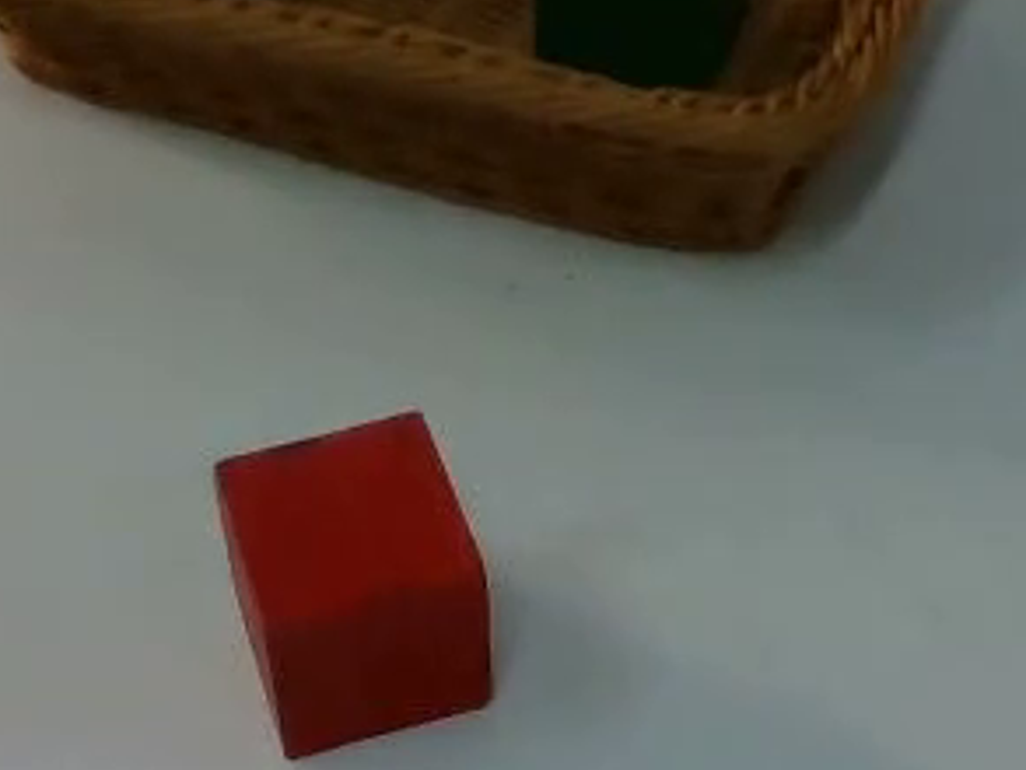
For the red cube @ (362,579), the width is 0.051 meters.
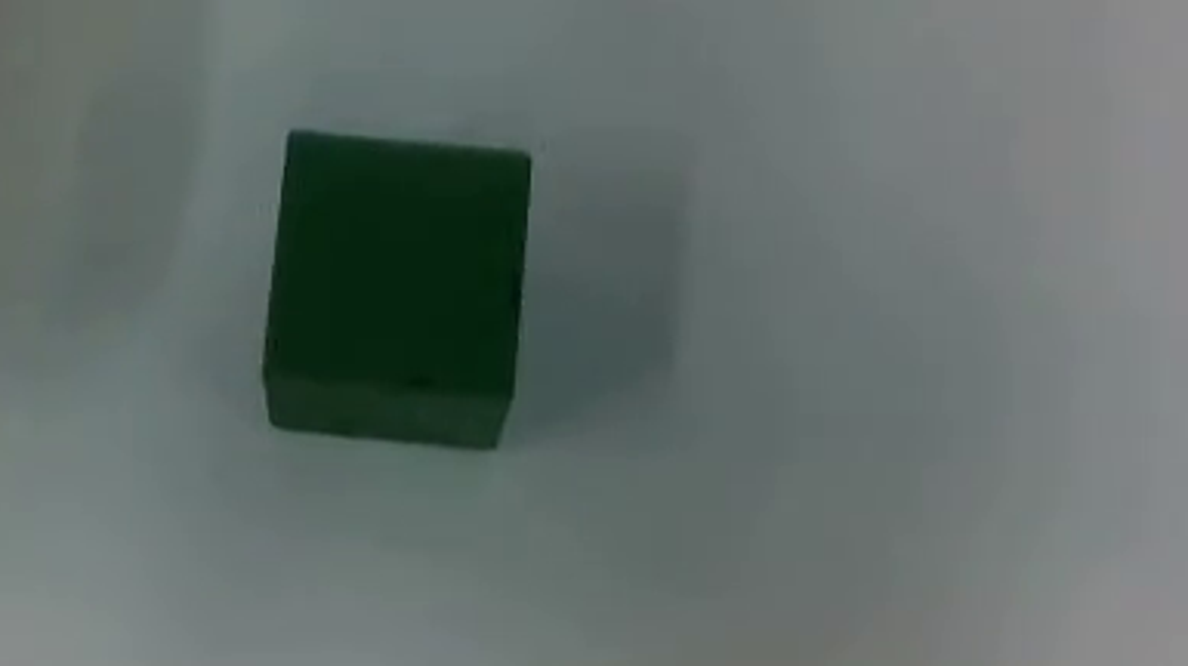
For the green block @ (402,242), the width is 0.047 meters.
